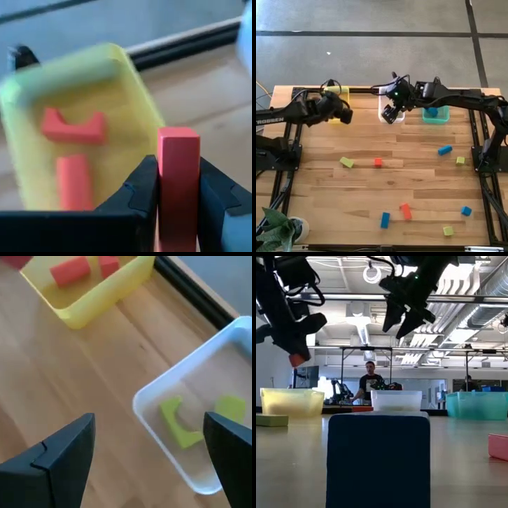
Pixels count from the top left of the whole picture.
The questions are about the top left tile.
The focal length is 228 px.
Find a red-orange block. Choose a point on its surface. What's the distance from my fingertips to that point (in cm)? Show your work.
Where the fingertips would meet: at (174, 167), depth ≈ 11.0 cm
Red-orange block: at (178, 174), depth ≈ 8.0 cm
Ahead = object depth - fingertip depth = 8.0 - 11.0 = -3.0 cm
Right of the fingertips ≈ -0.1 cm
Down from the fingertips ≈ -0.3 cm
Total distance = √(ahead² + right² + down²) = √((-3.0)² + (-0.1)² + (-0.3)²) = 3.0 cm
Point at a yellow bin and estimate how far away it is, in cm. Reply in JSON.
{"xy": [19, 91], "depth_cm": 23.5}
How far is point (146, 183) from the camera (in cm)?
7.6
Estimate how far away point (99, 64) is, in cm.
25.6
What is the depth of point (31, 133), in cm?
25.9
